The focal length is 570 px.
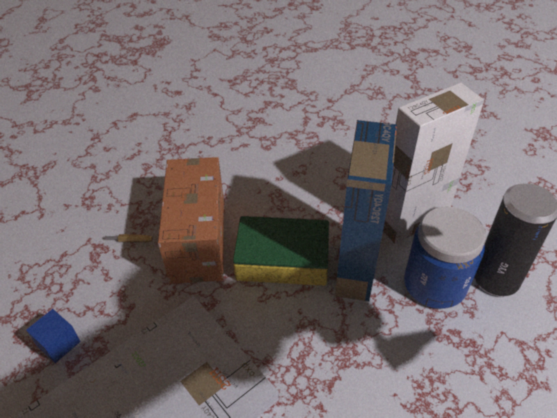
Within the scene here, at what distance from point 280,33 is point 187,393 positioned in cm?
68.4

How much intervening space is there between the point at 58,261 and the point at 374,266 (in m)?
0.38

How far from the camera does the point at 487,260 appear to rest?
2.020ft

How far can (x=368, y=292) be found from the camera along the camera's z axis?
628 millimetres

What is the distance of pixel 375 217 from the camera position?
53.6 centimetres

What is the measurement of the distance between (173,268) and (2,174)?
12.70 inches

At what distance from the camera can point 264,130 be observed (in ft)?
2.76

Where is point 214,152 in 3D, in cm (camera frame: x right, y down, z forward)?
(-9.0, -8.1, 81.1)

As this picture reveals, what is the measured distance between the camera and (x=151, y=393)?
0.55m

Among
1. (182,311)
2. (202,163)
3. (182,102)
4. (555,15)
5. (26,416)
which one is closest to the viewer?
(26,416)

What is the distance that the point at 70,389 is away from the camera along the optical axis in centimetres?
55.7

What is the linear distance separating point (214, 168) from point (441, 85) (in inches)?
17.10

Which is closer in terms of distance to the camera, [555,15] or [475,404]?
[475,404]

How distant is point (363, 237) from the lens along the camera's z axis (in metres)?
0.56

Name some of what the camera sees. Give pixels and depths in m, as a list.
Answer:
- can (515, 238): 0.568 m
- box (192, 221): 0.622 m
- cube (53, 335): 0.580 m
- jar (444, 257): 0.567 m

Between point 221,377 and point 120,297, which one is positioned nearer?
point 221,377

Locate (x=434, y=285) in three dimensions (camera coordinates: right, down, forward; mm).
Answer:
(163, 81, 600)

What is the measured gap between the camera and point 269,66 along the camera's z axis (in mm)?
950
